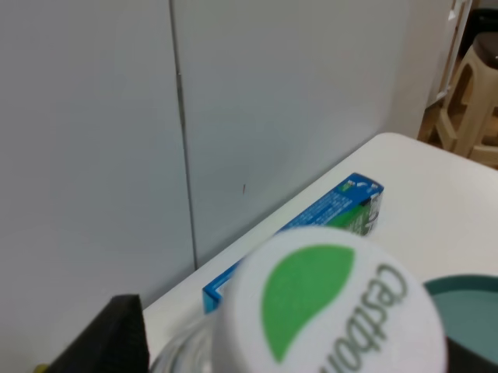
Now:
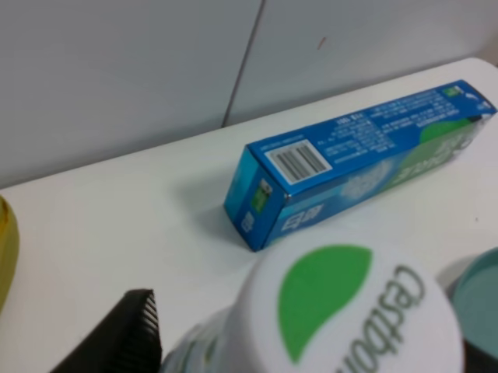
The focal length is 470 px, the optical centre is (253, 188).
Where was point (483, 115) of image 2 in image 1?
[372, 196]
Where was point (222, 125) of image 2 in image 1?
[195, 268]
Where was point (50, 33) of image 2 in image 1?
[62, 275]
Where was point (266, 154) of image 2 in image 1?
[216, 290]
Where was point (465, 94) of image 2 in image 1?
[356, 184]
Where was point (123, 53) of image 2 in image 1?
[108, 263]
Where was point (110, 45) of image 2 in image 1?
[99, 263]
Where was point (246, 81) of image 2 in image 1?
[198, 236]
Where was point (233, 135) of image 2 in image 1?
[205, 273]
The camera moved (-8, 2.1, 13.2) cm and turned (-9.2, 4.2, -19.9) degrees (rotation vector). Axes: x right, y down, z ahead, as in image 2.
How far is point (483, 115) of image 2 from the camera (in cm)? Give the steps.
Same point in image 1: (372, 196)
Lens distortion: small
Corrected for the turn = (372, 196) rotated by (9.2, -4.2, 19.9) degrees = (340, 156)
Disparity in x = 340 − 483 = -143 px
Pixels from centre = 340 − 253 = 87 px
Depth = (focal length × move right − pixels from centre × move ahead) ÷ disparity = (470 × (-8) − 87 × 13.2) ÷ (-143) = (-3760 − 1148.4) ÷ (-143) = -4908.4 ÷ (-143) = 34.3 cm
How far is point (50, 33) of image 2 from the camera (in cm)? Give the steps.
Same point in image 1: (62, 275)
Lens distortion: small
Corrected for the turn = (62, 275) rotated by (9.2, -4.2, 19.9) degrees = (16, 124)
Disparity in y = 124 − 33 = 91 px
Pixels from centre = 124 − 188 = -64 px
Depth = (focal length × move down − pixels from centre × move ahead) ÷ disparity = (470 × 2.1 − (-64) × 13.2) ÷ 91 = (987 − (-844.8)) ÷ 91 = 1831.8 ÷ 91 = 20.1 cm
